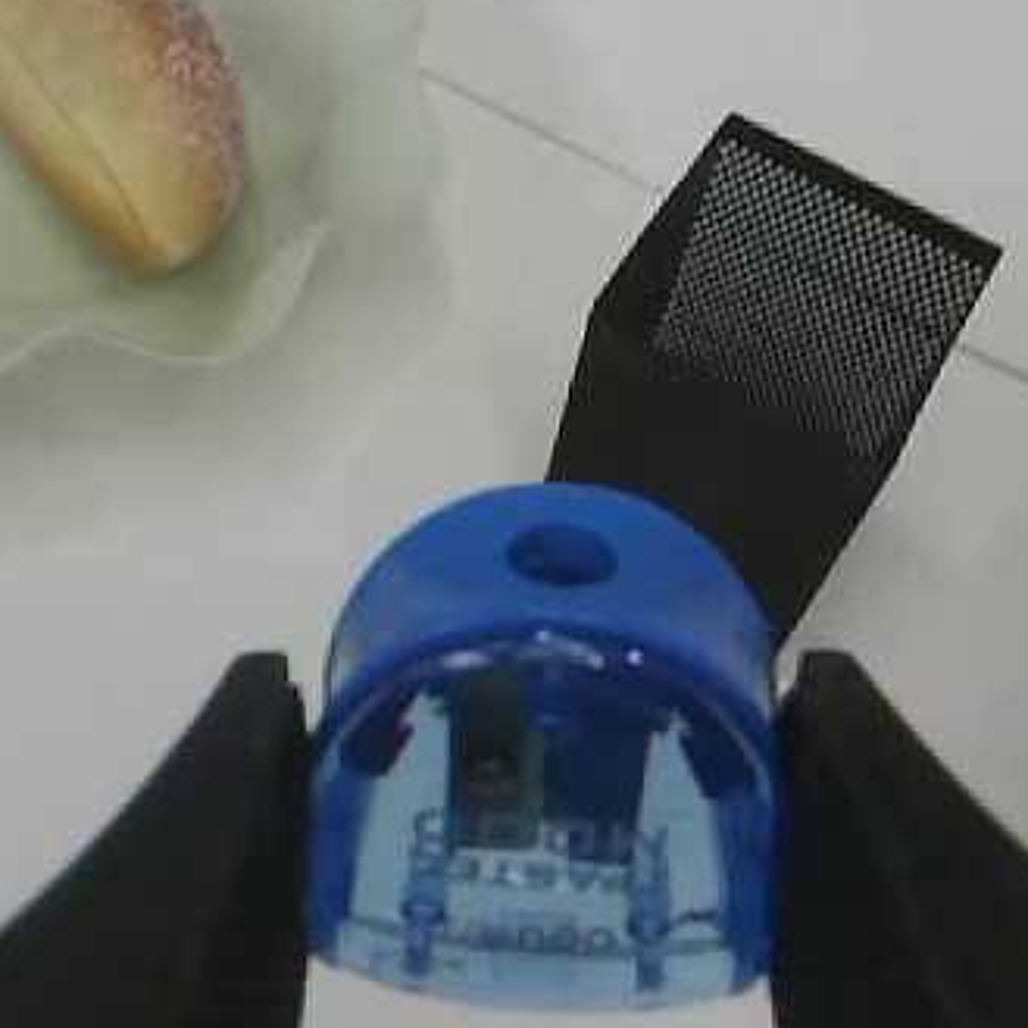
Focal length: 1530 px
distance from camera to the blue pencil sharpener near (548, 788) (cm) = 10.9
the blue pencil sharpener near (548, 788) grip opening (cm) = 3.2
